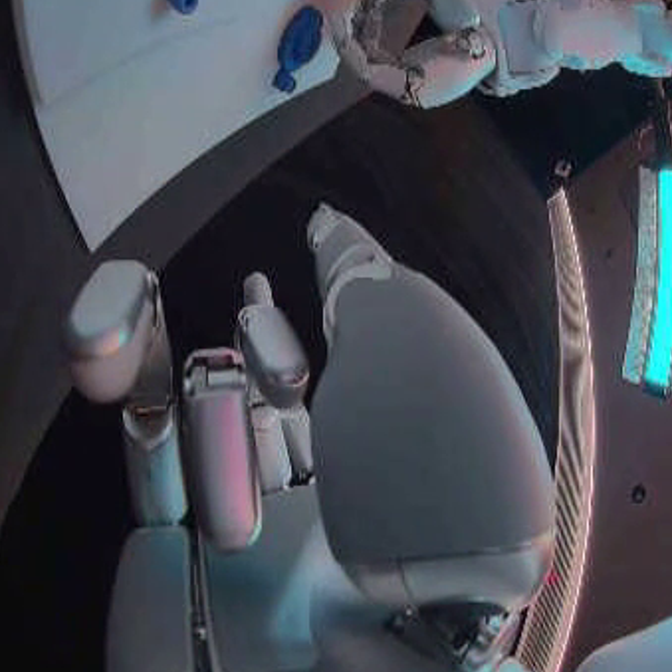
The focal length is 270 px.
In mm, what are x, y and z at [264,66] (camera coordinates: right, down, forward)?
(-71, -213, 205)

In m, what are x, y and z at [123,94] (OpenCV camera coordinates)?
(-0.124, -0.112, 0.100)

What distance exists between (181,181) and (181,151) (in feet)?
0.136

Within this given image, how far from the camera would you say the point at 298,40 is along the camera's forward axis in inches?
7.98

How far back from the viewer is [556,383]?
5.026 feet

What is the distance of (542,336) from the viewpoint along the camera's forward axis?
154.4cm

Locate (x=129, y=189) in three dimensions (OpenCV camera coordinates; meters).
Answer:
(-0.162, -0.091, 0.159)

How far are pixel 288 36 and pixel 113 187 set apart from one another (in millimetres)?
191

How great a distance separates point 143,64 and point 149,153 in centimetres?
6.8

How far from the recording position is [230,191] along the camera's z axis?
338 mm

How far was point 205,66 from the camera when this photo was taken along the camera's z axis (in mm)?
146

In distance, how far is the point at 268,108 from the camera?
0.889 feet

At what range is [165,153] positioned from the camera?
173mm

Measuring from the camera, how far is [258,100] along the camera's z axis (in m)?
0.241

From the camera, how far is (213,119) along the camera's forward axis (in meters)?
0.200
